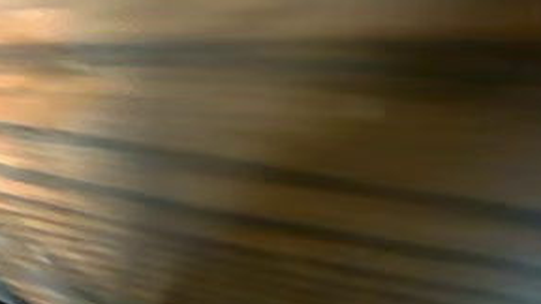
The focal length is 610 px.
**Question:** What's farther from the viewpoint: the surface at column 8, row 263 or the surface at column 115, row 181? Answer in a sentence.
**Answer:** Measured from the camera, the farther of the surface at column 8, row 263 and the surface at column 115, row 181 is the surface at column 8, row 263.

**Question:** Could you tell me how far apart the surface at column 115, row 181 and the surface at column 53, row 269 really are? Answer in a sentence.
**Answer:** The direct distance between the surface at column 115, row 181 and the surface at column 53, row 269 works out to 1.0 inches.

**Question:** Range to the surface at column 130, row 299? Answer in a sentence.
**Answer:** From where the picture was taken, the surface at column 130, row 299 is about 2.7 inches away.

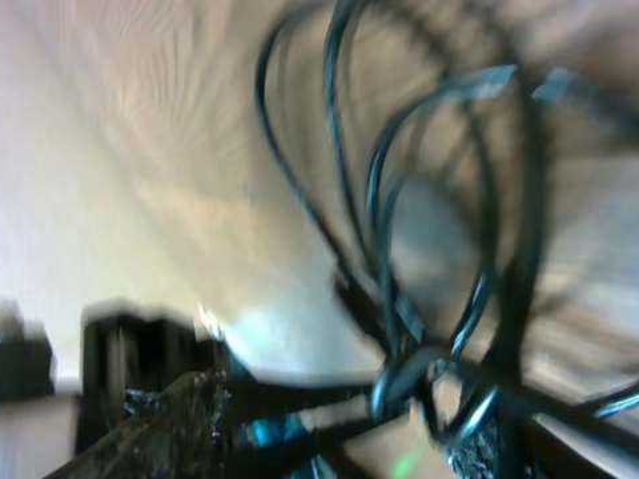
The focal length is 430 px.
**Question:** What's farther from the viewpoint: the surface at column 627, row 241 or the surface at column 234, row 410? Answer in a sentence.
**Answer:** Measured from the camera, the farther of the surface at column 627, row 241 and the surface at column 234, row 410 is the surface at column 234, row 410.

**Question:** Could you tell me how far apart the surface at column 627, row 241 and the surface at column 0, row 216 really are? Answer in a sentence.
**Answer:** The direct distance between the surface at column 627, row 241 and the surface at column 0, row 216 works out to 35.1 inches.

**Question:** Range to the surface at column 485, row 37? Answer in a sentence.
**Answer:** From where the picture was taken, the surface at column 485, row 37 is about 4.1 inches away.

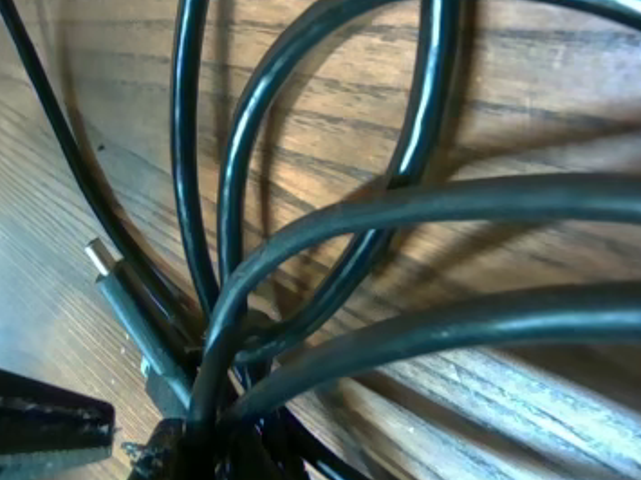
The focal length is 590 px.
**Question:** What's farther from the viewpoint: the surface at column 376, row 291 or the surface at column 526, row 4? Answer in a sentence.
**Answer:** Measured from the camera, the farther of the surface at column 376, row 291 and the surface at column 526, row 4 is the surface at column 376, row 291.

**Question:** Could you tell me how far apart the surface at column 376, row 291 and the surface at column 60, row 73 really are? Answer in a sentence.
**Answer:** The direct distance between the surface at column 376, row 291 and the surface at column 60, row 73 works out to 4.3 inches.

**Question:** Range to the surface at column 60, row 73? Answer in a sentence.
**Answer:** From where the picture was taken, the surface at column 60, row 73 is about 6.0 inches away.

